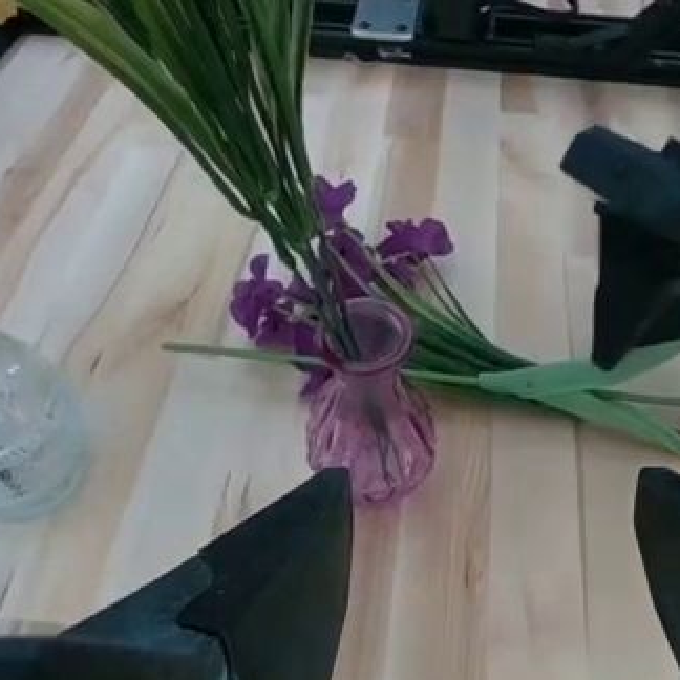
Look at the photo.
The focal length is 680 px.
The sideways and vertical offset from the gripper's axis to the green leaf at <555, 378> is 51 mm to the right and 60 mm down.
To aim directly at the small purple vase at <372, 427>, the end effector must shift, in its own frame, down.
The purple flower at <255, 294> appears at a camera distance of 367 mm.
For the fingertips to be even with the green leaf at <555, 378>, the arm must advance 231 mm.
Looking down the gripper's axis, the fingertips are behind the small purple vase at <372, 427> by 167 mm.
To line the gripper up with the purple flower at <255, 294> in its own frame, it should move 107 mm to the left and 24 mm down.
